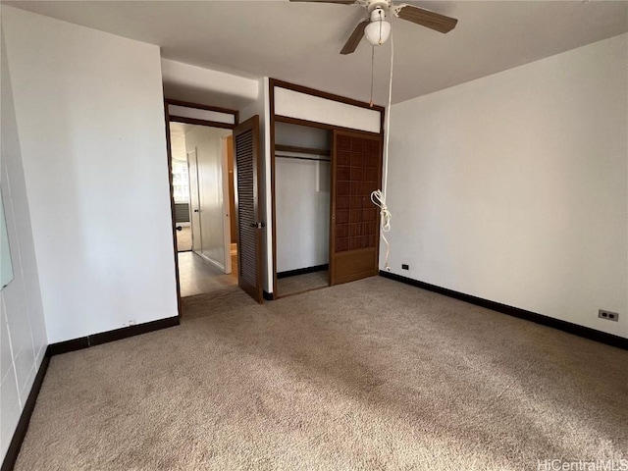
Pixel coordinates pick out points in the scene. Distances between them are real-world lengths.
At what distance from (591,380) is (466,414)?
1.10 metres

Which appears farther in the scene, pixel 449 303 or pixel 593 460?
pixel 449 303

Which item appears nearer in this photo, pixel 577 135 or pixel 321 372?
pixel 321 372

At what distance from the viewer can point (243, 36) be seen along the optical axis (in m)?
2.35

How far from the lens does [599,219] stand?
8.16 ft

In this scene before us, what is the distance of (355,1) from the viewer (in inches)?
68.1

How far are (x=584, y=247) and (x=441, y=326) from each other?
1.44 metres

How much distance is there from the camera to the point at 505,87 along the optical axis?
2.97 m

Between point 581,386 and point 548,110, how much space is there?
238 cm

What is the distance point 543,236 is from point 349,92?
2701 mm

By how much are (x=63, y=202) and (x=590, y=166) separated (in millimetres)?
4413

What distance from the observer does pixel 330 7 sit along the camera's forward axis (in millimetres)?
1965

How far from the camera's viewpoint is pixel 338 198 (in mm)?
3941

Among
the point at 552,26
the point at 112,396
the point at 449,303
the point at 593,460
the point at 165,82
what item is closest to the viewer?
the point at 593,460

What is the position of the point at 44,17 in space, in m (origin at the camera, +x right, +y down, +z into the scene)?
(-1.96, -1.59, 2.09)

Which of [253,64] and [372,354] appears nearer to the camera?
[372,354]

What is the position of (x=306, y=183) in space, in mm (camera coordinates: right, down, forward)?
(-119, -834, 4637)

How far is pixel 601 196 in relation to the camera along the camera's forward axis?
2.46m

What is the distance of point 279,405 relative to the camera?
176cm

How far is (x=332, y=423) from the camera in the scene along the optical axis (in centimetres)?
163

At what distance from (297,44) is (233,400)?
2.79m

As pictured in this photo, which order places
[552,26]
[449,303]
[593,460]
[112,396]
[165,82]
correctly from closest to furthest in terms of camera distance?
[593,460], [112,396], [552,26], [165,82], [449,303]

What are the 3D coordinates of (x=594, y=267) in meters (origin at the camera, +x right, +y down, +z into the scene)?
(2.48, 0.28, 2.54)
